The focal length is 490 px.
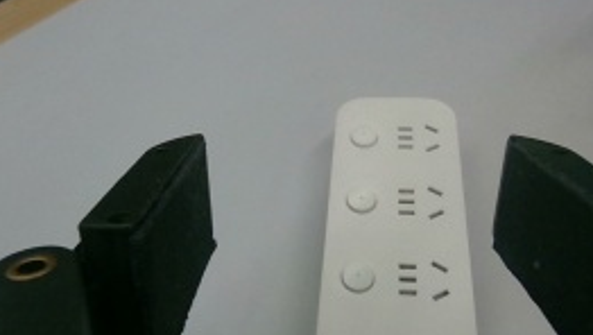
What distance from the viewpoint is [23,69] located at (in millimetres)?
402

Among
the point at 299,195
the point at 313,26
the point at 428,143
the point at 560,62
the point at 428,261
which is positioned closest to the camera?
the point at 428,261

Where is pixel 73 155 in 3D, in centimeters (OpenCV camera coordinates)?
(-14.9, -0.8, 33.6)

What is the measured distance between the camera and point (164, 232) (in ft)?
0.275

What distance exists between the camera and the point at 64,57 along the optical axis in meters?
0.405

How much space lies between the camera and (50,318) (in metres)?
0.063

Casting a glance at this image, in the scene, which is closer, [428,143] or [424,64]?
[428,143]

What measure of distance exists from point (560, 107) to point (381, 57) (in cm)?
12.7

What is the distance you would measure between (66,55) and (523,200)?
399mm

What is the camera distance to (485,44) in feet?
1.177

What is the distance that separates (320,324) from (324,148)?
0.131 metres

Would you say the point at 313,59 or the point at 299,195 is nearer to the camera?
the point at 299,195

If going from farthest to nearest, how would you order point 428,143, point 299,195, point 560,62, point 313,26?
point 313,26
point 560,62
point 299,195
point 428,143

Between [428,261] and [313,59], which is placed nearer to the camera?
[428,261]

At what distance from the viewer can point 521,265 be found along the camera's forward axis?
9.7cm

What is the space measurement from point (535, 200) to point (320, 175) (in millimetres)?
211

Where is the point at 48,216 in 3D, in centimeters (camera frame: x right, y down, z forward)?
(-15.1, 3.0, 30.5)

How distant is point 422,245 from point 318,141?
11.4 centimetres

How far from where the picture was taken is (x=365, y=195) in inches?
9.71

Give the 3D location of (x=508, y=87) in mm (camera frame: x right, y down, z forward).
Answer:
(144, -54, 329)

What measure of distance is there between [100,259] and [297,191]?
220 mm

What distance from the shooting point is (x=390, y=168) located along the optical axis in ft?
0.845

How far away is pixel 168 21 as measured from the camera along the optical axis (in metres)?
0.420
